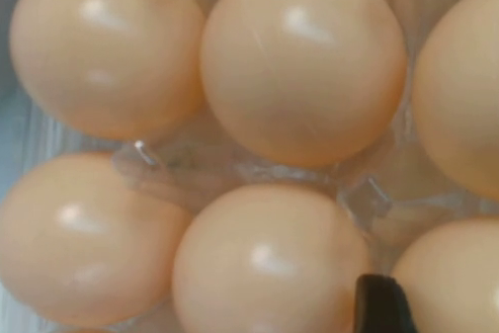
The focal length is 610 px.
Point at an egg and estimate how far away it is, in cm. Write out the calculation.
Pixel: (83, 247)
Edges: (12, 189), (161, 299)
Size in pixels = √((161 − 12)² + (299 − 189)²) = 185 px
Actual size ≈ 4.3 cm
Depth = focal length × actual size / size in pixels = 610 × 4.3 / 185 = 14.2 cm
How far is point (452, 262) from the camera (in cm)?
12.2
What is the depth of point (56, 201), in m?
0.14
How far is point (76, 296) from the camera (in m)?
0.14
